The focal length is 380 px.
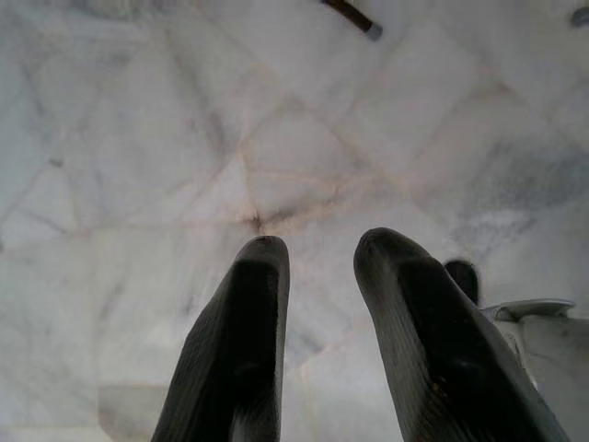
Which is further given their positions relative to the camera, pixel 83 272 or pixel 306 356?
pixel 83 272

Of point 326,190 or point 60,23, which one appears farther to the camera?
point 60,23

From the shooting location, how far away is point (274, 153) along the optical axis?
716mm

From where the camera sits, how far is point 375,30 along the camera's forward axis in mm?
680

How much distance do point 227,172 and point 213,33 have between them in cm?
31.4

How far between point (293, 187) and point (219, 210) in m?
0.154

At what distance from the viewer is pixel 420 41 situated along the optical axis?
67.7 cm

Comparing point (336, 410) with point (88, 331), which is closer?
point (336, 410)

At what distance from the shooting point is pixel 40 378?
836 millimetres

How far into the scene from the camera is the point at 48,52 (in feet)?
2.826

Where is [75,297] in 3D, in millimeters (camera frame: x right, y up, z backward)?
(-489, -166, -818)

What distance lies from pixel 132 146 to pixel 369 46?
53.4cm

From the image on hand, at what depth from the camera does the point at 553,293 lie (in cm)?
62.2

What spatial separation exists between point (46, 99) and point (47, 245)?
0.339m

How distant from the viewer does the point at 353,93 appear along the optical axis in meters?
0.694

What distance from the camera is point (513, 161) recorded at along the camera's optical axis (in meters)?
0.639

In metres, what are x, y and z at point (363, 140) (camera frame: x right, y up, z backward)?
(0.122, 0.151, -0.686)

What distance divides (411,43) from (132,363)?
2.773ft

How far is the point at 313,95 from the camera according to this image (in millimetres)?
709

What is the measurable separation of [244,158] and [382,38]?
1.131 ft

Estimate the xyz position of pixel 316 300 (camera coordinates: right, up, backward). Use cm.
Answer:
(3.6, -14.5, -69.3)
